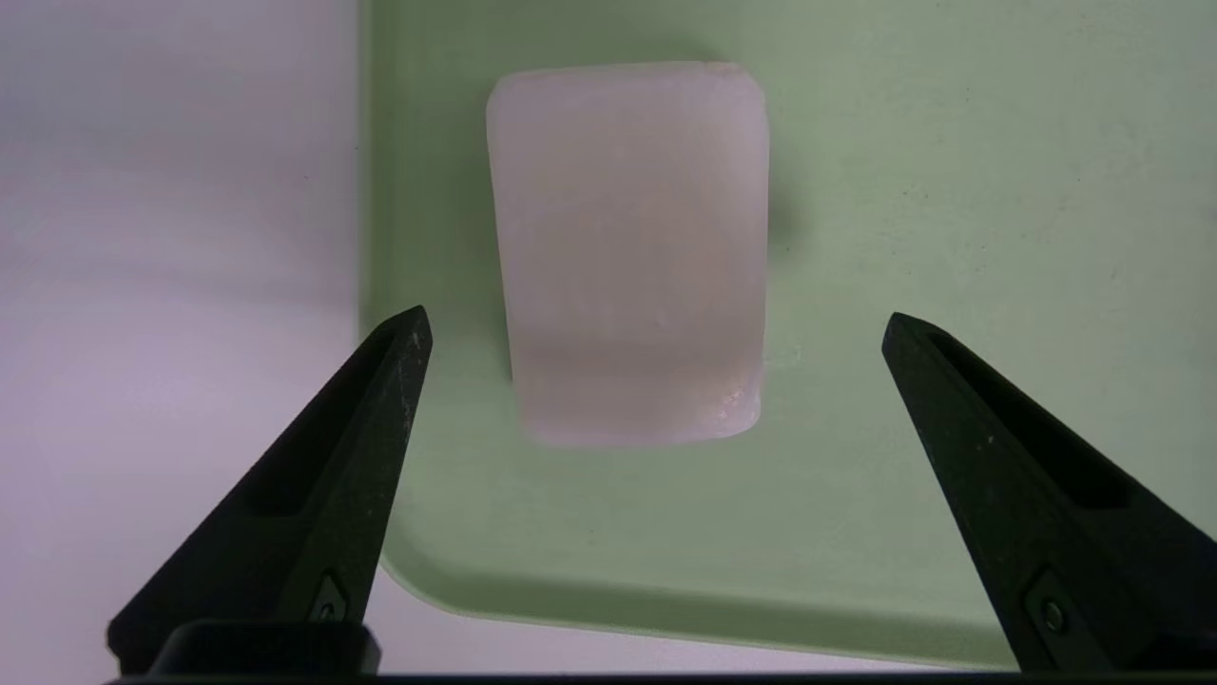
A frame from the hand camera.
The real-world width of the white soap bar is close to 2.3 inches.
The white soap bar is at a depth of 5.2 inches.
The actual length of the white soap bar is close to 3.3 inches.
